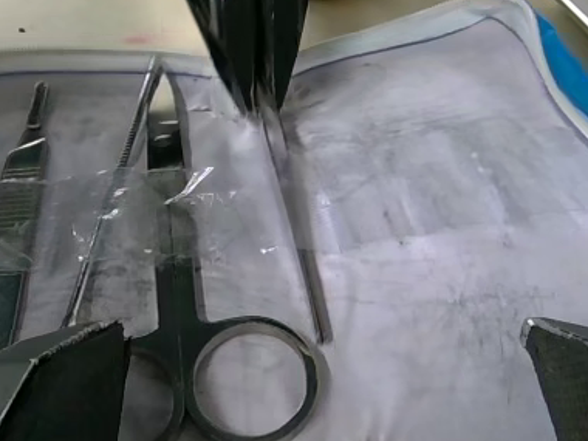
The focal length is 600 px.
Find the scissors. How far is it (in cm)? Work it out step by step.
Location: (183, 342)
Edges: (135, 338), (318, 363)
Apparent span = √((318 − 135)² + (363 − 338)²) = 185 px
Physical span ≈ 3.2 cm
Distance from the camera = focal length × physical span ÷ apparent span = 600 × 3.2 ÷ 185 = 10.4 cm
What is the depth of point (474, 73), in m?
0.162
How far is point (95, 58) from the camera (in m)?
0.170
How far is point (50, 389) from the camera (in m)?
0.072
